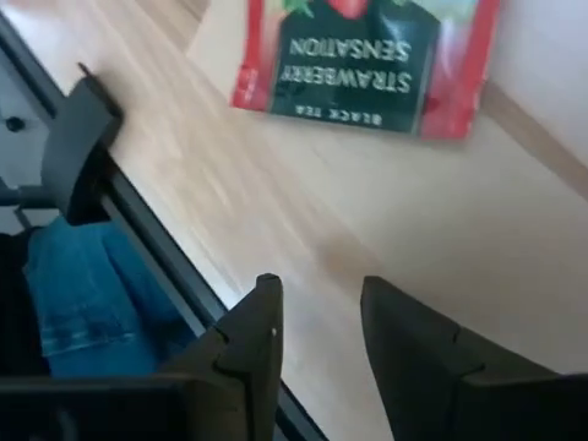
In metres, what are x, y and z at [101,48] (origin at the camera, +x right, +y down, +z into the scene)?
(-0.065, -0.058, 0.131)

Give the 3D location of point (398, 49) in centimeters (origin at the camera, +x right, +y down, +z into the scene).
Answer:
(2.2, -3.6, 8.4)

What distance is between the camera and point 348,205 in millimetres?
95

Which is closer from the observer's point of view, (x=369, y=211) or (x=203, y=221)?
(x=369, y=211)

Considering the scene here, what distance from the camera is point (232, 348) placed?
6.6 centimetres

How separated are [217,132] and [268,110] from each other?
1.9 centimetres

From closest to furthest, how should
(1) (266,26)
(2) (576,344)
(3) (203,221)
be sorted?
1. (2) (576,344)
2. (1) (266,26)
3. (3) (203,221)

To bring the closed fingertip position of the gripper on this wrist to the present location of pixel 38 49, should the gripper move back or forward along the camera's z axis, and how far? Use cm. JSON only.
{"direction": "forward", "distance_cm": 3.9}

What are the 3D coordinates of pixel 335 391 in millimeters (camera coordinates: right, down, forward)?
(11, 45, 104)

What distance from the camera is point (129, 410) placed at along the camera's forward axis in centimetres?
3.5

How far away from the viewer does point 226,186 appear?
113mm

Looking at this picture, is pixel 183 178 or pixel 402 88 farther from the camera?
pixel 183 178

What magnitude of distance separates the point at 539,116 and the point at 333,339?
6.7 centimetres

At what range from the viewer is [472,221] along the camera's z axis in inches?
3.24

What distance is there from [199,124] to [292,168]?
1.32 inches

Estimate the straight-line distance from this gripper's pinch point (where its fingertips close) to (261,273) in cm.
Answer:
1.8

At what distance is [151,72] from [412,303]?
10.0 centimetres

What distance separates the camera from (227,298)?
118 mm

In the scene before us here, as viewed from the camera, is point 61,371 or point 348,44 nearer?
point 348,44

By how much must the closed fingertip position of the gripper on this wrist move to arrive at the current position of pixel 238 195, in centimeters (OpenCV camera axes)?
(-2.4, -2.6, 0.2)

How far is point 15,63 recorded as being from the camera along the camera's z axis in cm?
15.7

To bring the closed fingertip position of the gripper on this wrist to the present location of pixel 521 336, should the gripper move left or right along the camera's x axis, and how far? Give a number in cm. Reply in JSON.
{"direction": "right", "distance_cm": 3.8}

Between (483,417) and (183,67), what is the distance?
0.361 feet

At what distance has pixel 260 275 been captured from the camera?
0.110m

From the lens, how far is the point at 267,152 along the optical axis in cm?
10.4

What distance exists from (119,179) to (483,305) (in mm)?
118

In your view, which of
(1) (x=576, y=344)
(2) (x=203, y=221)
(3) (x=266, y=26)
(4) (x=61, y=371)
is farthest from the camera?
(4) (x=61, y=371)
